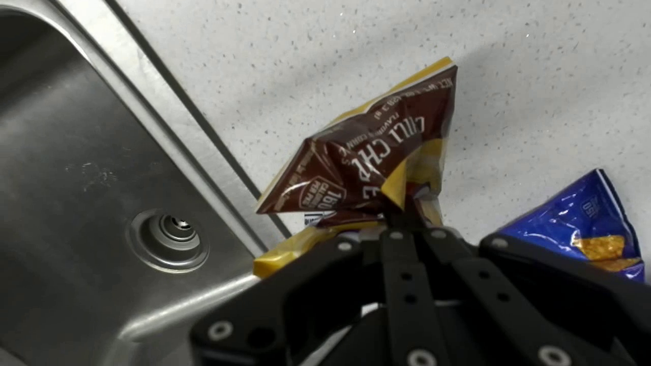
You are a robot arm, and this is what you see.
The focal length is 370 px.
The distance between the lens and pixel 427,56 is 0.27 meters.
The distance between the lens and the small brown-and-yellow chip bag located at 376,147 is 0.15 meters.
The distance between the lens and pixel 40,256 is 0.53 meters.
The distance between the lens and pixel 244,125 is 0.30 meters.
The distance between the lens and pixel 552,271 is 0.11 meters.
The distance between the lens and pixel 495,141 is 0.30 meters.
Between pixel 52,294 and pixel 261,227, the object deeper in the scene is pixel 52,294.
